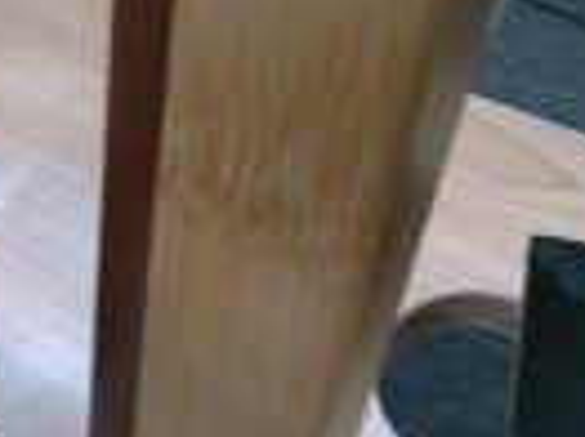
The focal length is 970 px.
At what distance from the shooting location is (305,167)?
0.069 meters

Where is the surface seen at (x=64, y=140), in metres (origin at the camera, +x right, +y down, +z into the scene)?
(-0.068, -0.023, 0.283)

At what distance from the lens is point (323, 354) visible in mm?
77

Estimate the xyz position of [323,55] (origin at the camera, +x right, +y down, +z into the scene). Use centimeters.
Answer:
(0.2, -1.1, 6.4)

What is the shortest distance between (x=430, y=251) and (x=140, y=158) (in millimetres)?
189

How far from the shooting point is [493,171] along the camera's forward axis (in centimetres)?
27.5

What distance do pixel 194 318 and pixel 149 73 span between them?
0.022 metres

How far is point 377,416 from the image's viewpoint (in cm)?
23.1

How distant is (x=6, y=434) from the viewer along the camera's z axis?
22.5cm

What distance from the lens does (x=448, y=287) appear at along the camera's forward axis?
0.828ft

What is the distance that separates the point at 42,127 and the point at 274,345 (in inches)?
8.79

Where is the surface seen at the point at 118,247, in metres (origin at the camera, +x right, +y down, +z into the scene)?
(-0.015, 0.003, 0.082)

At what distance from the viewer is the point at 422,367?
239 millimetres

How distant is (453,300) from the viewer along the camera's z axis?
9.85 inches

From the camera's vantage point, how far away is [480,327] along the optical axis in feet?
0.809

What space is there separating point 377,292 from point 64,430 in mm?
168
